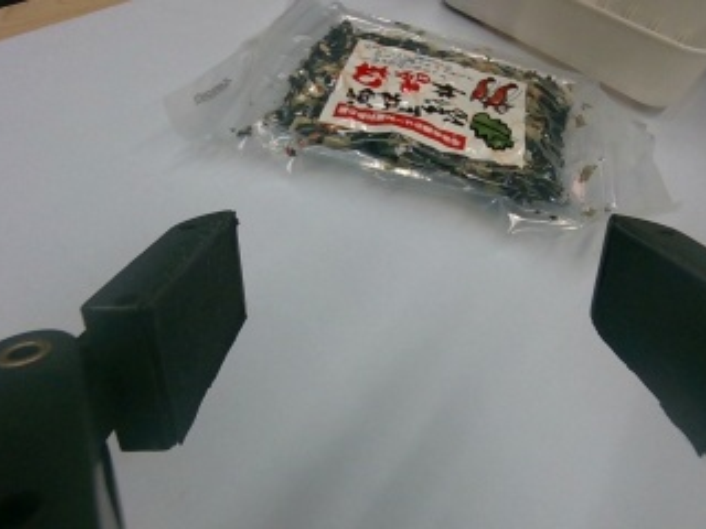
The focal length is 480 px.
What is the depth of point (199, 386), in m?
0.08
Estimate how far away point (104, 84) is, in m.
0.28
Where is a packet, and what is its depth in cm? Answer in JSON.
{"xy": [347, 87], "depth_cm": 29.3}
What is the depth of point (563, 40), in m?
0.36
